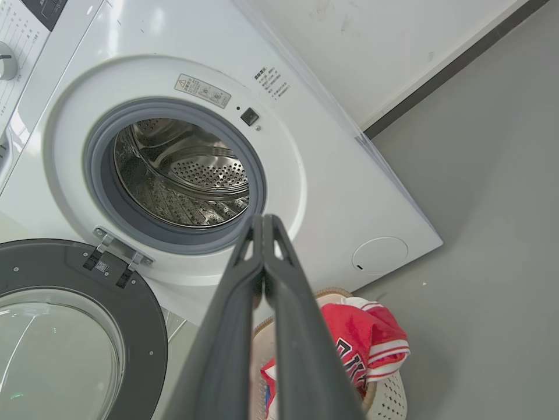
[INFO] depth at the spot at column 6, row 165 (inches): 18.4
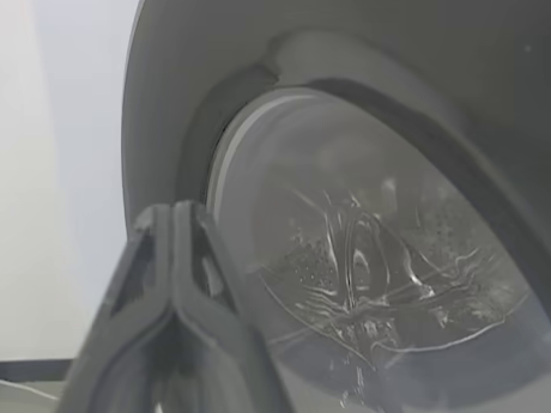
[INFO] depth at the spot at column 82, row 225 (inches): 19.3
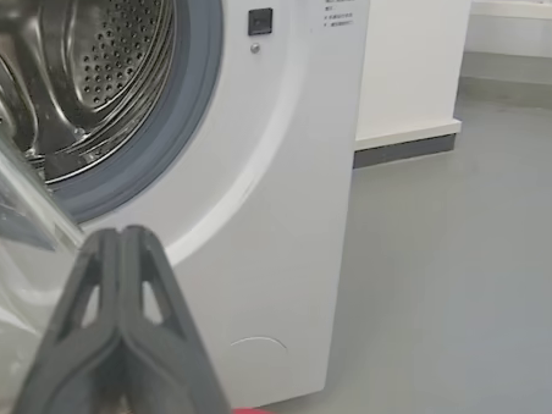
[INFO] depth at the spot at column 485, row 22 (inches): 74.4
